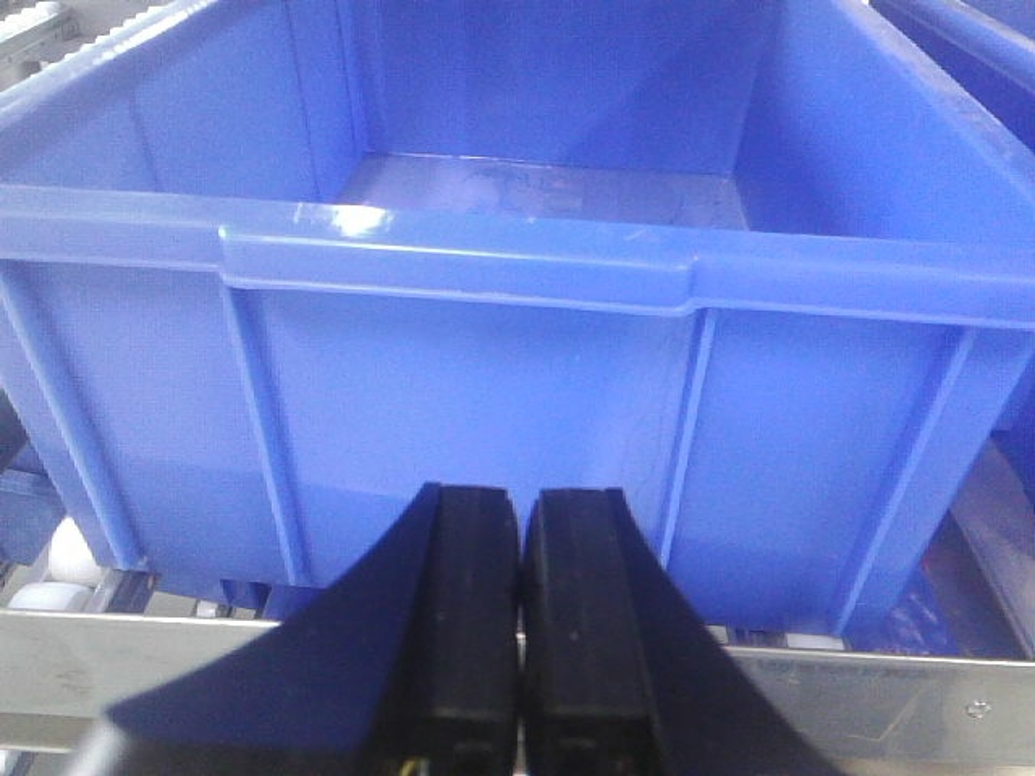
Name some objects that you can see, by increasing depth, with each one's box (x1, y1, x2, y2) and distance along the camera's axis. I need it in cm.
blue plastic bin: [0, 0, 1035, 632], 19.9 cm
blue plastic bin: [872, 0, 1035, 498], 38.8 cm

